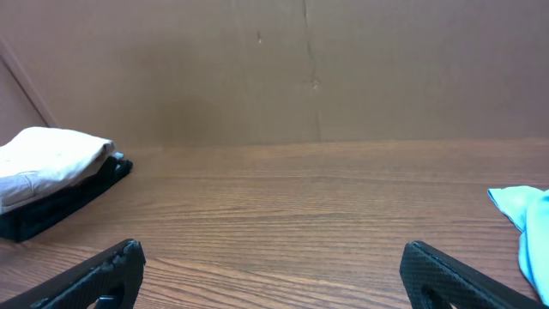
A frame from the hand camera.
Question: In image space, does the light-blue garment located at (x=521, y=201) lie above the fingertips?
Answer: yes

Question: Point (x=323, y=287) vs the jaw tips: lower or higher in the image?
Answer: lower

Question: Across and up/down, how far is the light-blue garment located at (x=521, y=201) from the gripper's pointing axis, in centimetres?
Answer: 31.8 cm to the right; 13.2 cm down

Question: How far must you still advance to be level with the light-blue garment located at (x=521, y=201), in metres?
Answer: 0.227 m

